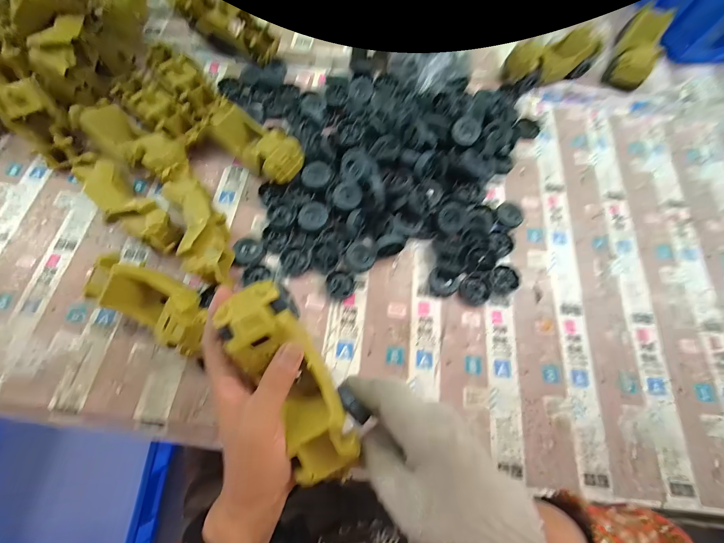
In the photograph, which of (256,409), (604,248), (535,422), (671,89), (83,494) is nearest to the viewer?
(256,409)

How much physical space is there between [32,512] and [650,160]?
1.65 metres

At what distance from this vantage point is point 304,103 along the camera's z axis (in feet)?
1.56

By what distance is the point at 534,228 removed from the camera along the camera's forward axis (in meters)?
0.44

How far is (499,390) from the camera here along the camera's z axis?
35.9 cm

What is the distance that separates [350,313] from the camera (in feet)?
1.25

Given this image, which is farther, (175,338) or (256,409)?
(175,338)

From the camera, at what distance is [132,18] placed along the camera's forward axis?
1.598 feet

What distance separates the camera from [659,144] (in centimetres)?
50.2

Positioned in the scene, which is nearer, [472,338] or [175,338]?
[175,338]

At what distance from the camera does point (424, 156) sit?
39.2cm

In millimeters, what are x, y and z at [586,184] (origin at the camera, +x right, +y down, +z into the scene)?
(346, -135, 474)

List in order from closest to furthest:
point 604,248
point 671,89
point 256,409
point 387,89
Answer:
point 256,409 < point 604,248 < point 387,89 < point 671,89

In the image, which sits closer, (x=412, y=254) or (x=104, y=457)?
(x=412, y=254)

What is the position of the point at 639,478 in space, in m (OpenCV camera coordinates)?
(0.303, 0.227, 0.336)

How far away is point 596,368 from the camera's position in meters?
0.38

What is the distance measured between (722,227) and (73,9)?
38.09 inches

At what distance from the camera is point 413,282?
400 millimetres

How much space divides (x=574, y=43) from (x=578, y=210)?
29.9 cm

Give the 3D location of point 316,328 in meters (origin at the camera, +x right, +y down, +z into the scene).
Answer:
(-0.056, 0.069, 0.372)

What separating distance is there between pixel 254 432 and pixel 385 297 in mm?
217

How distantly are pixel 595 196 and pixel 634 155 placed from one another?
0.12 m

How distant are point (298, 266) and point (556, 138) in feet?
1.52
